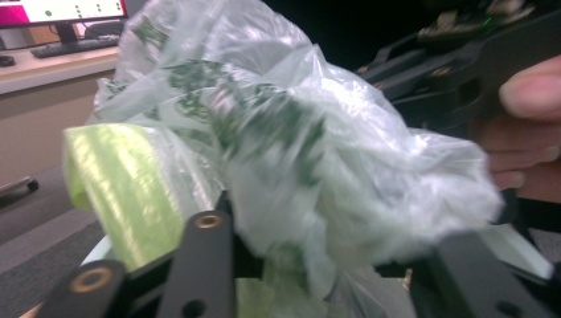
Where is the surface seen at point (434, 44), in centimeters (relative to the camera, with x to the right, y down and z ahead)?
(7.5, -5.6, 14.0)

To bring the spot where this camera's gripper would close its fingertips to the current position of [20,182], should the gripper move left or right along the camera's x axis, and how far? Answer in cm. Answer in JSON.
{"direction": "left", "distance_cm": 144.1}

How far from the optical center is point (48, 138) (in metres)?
1.22

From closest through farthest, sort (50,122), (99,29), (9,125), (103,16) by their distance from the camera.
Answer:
(9,125) → (50,122) → (103,16) → (99,29)

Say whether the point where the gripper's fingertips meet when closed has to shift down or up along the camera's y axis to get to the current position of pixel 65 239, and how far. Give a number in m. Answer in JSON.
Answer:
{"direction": "down", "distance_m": 0.359}

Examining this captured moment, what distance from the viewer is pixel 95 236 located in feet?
4.31

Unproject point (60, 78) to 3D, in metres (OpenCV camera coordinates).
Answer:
(-0.913, -0.332, 1.176)

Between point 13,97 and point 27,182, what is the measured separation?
0.75m

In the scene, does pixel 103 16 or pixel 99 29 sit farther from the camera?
pixel 99 29

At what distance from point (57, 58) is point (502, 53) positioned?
164.5cm

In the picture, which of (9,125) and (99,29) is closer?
(9,125)

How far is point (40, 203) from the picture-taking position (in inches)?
60.10

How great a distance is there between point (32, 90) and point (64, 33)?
0.55 meters

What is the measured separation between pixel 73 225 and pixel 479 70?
67.29 inches

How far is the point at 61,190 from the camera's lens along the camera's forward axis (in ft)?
5.33

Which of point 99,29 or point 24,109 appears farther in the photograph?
point 99,29

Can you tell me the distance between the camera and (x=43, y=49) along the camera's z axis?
134.0 cm

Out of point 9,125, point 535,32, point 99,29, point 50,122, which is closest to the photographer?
point 535,32

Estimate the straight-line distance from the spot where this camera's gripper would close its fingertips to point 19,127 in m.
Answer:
1.47

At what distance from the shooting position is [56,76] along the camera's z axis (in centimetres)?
116.1

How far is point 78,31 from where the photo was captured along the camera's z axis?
1559 millimetres

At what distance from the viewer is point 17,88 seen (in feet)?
3.55

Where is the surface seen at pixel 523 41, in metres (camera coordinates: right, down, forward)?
(0.090, -0.043, 0.106)

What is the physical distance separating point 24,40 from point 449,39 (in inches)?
81.79

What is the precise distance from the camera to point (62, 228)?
1366 millimetres

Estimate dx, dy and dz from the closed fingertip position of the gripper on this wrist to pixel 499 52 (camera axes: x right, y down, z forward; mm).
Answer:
(72, -47, -7)

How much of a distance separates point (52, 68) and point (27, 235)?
78.9cm
